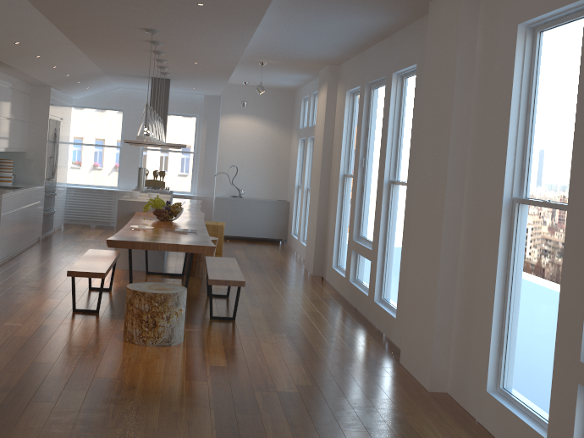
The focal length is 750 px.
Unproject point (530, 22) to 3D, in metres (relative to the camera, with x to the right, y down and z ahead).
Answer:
(1.34, -1.11, 4.22)

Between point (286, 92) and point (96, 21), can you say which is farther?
point (286, 92)

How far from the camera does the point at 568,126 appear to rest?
390 cm

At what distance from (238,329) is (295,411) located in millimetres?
1984

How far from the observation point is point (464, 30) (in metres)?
4.88

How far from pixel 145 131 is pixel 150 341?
78.6 inches

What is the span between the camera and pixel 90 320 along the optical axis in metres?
6.24

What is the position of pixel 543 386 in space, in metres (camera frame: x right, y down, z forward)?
(1.29, 0.86, 3.94)

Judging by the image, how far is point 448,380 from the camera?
5076 millimetres

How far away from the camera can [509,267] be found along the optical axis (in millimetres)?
4383

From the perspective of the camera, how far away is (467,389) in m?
4.74

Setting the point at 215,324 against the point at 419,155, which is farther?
the point at 215,324

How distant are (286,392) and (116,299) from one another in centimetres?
294

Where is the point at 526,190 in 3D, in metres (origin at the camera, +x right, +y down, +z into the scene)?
(1.34, -0.17, 4.34)

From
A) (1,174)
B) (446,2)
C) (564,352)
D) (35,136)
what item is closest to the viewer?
(564,352)

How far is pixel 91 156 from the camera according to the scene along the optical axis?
537 inches

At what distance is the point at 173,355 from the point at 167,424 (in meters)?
1.38

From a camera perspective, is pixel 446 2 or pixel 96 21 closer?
pixel 446 2

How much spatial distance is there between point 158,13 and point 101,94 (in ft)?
26.4

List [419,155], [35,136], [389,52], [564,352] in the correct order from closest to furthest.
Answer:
[564,352] < [419,155] < [389,52] < [35,136]

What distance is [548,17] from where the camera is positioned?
403 cm

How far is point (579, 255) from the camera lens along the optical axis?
3512 millimetres

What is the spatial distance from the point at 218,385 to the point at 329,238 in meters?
4.77
